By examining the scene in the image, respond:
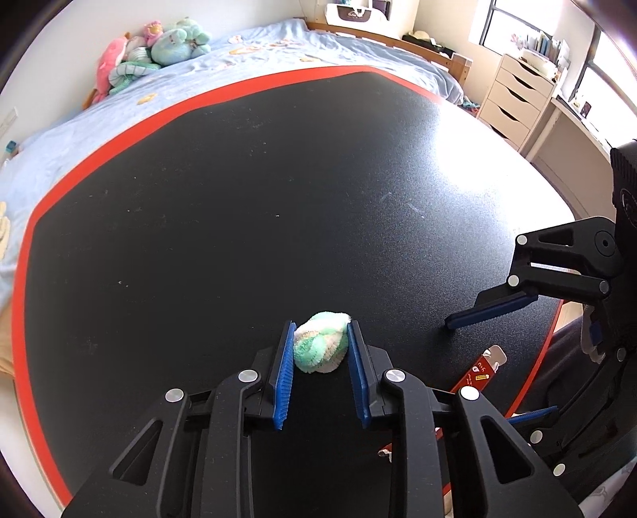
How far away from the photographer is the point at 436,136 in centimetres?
24.5

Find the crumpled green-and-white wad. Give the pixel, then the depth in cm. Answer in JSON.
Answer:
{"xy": [321, 342], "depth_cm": 10.7}

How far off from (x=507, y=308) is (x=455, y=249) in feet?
0.23

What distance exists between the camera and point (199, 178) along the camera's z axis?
18.2cm

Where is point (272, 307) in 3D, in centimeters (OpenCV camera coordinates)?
(-2.7, 2.1, 13.5)

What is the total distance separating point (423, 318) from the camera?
0.14 m

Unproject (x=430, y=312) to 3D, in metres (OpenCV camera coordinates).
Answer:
(0.068, 0.026, 0.139)

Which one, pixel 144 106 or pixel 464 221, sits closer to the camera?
pixel 464 221

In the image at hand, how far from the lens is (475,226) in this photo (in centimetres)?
17.7

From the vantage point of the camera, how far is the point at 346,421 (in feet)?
0.35

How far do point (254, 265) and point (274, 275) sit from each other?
0.58 inches

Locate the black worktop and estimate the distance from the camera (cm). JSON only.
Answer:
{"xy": [239, 207], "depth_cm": 16.8}

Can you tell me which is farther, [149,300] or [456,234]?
[456,234]

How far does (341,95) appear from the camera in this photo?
10.96 inches

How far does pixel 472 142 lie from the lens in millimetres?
253

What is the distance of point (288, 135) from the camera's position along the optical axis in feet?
0.71

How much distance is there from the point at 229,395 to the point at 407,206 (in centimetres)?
17.4

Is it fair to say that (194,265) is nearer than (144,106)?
Yes

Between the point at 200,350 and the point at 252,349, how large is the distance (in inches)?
1.21
